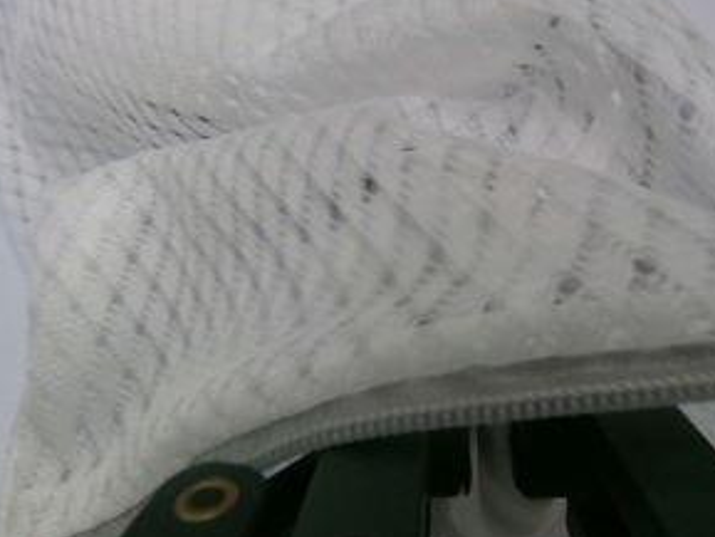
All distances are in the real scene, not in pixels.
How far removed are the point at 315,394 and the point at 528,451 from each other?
0.033m

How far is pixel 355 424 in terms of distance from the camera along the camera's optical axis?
6.9 cm

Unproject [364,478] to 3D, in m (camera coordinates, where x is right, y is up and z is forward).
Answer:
(0.001, -0.024, 0.060)

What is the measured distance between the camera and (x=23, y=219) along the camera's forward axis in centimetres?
16.5

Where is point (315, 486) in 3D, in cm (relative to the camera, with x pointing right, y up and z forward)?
(-0.4, -2.4, 5.9)

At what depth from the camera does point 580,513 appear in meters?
0.069

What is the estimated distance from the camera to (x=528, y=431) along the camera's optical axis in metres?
0.077

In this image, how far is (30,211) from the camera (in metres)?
0.166

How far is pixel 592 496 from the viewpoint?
0.216 feet

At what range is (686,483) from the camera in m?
0.053

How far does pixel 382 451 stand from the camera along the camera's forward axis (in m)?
0.064

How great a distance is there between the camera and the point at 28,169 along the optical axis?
17.1 centimetres

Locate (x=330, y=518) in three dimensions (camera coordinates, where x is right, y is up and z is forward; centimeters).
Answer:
(-0.3, -2.5, 5.4)

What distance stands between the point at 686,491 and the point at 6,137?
0.196m
